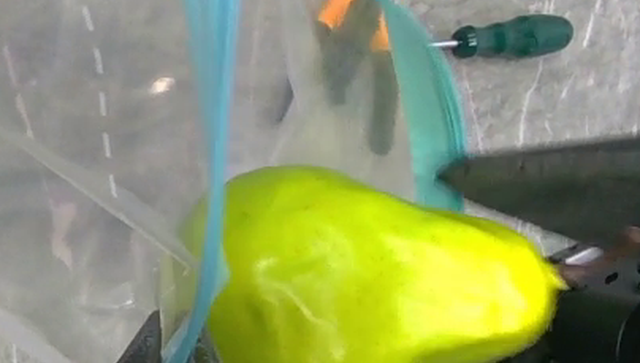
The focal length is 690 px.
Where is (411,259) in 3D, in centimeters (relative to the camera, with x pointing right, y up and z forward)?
(1.9, -1.7, 15.0)

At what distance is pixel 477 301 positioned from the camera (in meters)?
0.15

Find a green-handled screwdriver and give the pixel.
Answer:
(510,35)

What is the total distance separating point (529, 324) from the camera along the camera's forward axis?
0.15m

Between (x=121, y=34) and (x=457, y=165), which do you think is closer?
(x=457, y=165)

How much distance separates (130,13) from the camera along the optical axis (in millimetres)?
340

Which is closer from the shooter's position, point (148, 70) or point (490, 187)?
point (490, 187)

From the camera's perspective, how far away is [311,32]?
1.195 feet

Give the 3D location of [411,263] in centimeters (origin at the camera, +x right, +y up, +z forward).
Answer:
(1.9, -1.8, 15.0)

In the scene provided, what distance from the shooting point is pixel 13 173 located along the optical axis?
0.31 meters

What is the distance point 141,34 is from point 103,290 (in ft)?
0.43

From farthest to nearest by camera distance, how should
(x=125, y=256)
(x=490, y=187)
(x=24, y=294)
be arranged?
(x=125, y=256)
(x=24, y=294)
(x=490, y=187)

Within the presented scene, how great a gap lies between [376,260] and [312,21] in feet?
0.78

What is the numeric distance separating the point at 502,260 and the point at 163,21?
0.25m

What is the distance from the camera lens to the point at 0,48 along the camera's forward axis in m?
0.31

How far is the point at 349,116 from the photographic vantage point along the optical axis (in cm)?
36.8

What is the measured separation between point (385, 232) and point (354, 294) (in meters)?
0.02

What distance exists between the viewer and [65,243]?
12.50 inches
